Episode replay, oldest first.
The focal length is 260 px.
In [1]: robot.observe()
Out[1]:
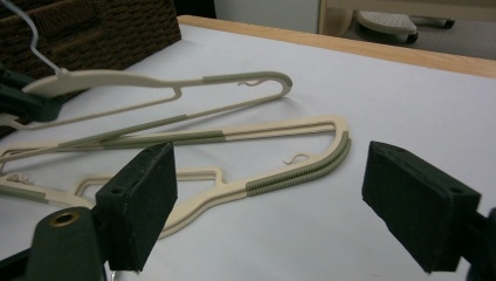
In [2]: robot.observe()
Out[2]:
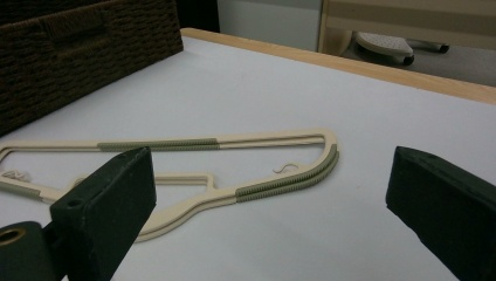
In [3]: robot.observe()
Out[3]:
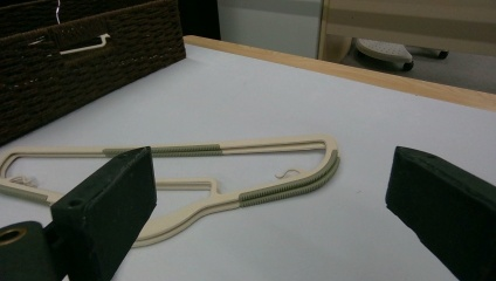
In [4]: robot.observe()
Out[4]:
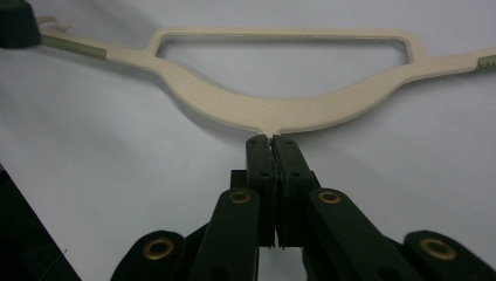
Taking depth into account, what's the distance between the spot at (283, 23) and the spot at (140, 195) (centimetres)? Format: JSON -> {"estimate_cm": 12.9}
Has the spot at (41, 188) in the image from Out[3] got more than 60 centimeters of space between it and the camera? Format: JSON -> {"estimate": false}
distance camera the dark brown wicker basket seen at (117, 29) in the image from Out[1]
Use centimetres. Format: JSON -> {"estimate_cm": 40.9}
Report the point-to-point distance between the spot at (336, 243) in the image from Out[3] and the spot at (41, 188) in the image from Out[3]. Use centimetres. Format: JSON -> {"estimate_cm": 31.4}
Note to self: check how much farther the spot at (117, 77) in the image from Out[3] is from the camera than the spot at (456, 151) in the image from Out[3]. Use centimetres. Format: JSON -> {"estimate_cm": 16.3}
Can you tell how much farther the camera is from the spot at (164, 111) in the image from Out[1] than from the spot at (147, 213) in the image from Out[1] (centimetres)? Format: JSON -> {"estimate_cm": 26.7}
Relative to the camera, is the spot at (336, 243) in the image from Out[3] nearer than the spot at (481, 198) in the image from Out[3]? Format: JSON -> {"estimate": false}
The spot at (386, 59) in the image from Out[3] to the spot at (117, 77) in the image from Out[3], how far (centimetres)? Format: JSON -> {"estimate_cm": 172.0}
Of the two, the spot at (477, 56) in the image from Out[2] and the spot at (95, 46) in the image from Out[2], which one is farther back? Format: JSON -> {"estimate": "spot at (477, 56) in the image from Out[2]"}
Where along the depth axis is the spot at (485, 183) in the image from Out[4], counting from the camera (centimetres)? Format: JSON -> {"estimate_cm": 11.2}
